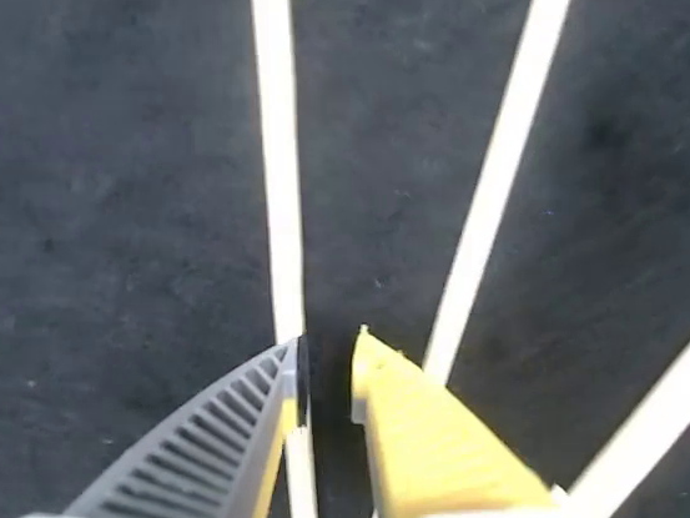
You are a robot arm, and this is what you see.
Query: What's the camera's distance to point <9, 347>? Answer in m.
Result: 0.125 m
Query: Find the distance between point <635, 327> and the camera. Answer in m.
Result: 0.140 m
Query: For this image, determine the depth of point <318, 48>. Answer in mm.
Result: 115 mm
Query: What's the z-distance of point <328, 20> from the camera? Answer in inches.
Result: 4.5 in
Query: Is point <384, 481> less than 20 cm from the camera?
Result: yep
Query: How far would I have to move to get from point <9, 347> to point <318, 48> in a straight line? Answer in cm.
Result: 9.4 cm
